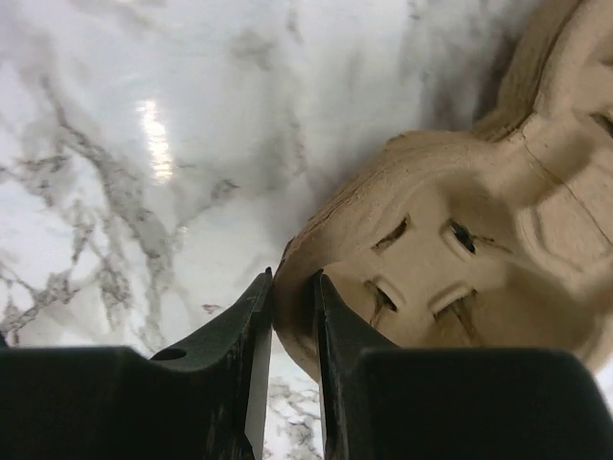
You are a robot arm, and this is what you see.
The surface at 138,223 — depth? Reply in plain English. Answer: In camera coordinates, the surface at 138,223 has a depth of 0.176 meters.
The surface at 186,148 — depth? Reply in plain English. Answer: In camera coordinates, the surface at 186,148 has a depth of 0.162 meters.
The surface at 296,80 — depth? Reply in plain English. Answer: In camera coordinates, the surface at 296,80 has a depth of 0.155 meters.
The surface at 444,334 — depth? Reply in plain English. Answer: In camera coordinates, the surface at 444,334 has a depth of 0.172 meters.
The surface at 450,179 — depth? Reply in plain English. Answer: In camera coordinates, the surface at 450,179 has a depth of 0.134 meters.
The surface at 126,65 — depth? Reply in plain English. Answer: In camera coordinates, the surface at 126,65 has a depth of 0.144 meters.
